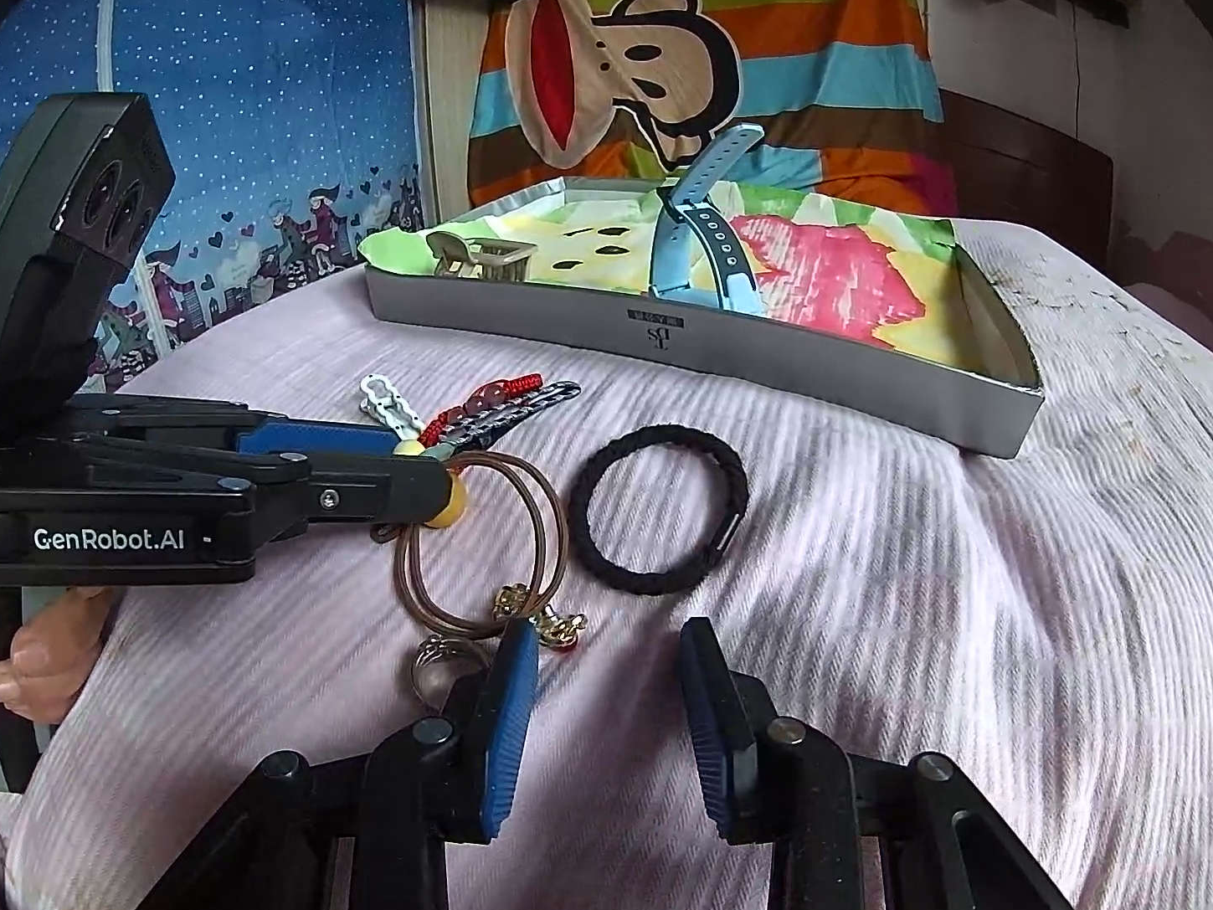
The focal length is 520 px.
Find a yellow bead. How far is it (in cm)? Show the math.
Pixel: (455, 506)
Endpoints: (439, 528), (463, 481)
Size in the image = √((463 - 439)² + (528 - 481)²) = 53 px
True size ≈ 1.7 cm
Depth = focal length · true size / size in the image = 520 · 1.7 / 53 = 16.7 cm
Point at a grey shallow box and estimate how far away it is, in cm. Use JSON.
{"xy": [976, 412], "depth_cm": 15.7}
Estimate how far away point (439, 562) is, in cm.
14.8
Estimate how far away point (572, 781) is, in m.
0.101
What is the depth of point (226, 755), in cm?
9.0
